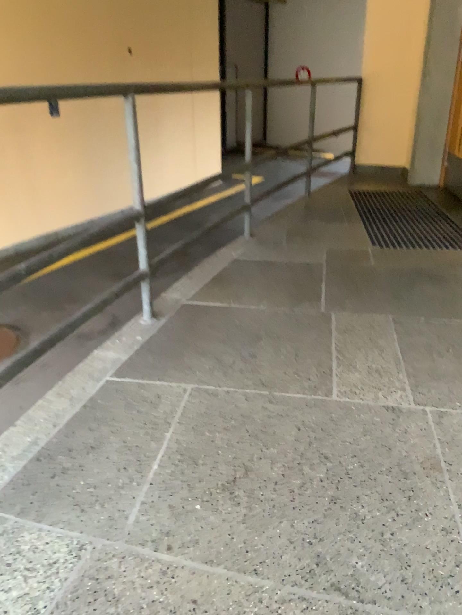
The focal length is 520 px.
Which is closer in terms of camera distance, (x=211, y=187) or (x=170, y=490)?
(x=170, y=490)

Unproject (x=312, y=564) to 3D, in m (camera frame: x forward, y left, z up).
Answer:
(1.09, -0.18, -0.56)

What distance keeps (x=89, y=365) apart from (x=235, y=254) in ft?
4.46

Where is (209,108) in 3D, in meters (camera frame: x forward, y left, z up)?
(2.48, 0.10, 0.93)

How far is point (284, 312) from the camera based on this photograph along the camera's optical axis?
7.43 feet

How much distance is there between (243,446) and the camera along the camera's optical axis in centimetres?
145

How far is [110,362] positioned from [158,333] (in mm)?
265

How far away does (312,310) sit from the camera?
2287 millimetres

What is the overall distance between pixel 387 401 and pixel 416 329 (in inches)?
22.3

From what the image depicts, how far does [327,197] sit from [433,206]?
2.73ft

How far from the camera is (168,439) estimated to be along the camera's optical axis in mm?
1484

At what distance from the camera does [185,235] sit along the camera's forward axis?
2.50m

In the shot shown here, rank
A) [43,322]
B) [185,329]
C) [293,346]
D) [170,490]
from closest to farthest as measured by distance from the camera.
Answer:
1. [170,490]
2. [293,346]
3. [185,329]
4. [43,322]

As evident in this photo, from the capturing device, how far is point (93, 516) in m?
1.22

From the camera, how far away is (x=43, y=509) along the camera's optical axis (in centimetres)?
124

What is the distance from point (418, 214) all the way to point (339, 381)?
259 cm

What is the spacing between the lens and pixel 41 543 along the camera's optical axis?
115 centimetres

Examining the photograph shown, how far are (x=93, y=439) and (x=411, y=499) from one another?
2.85ft

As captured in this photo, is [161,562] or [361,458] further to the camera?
[361,458]

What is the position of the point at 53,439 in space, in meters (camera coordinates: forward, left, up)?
(1.49, 0.51, -0.40)

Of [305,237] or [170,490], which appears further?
[305,237]

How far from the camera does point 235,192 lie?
2.99 metres

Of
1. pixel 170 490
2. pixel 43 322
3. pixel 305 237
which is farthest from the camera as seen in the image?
pixel 43 322
